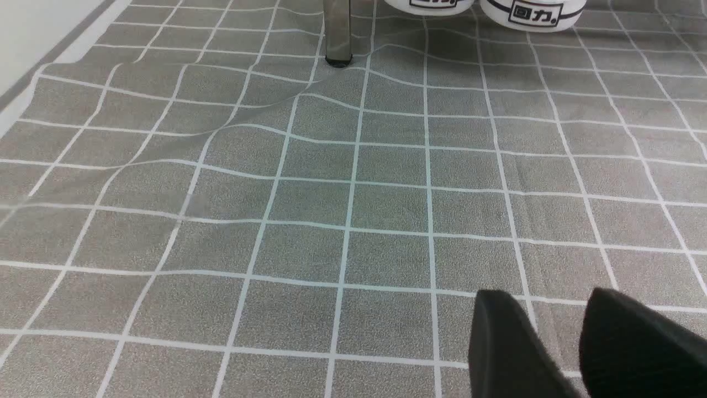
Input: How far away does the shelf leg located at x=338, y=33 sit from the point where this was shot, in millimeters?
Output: Depth: 392 mm.
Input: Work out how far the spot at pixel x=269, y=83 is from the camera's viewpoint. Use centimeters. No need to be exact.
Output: Estimated at 39 cm.
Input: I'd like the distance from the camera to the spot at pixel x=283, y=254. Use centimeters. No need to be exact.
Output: 27 cm.
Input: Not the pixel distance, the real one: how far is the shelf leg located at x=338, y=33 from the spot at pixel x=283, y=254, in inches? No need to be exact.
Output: Approximately 8 in.
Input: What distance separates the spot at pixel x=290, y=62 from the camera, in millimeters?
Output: Roughly 415 mm from the viewpoint.
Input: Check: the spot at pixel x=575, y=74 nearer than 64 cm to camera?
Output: yes
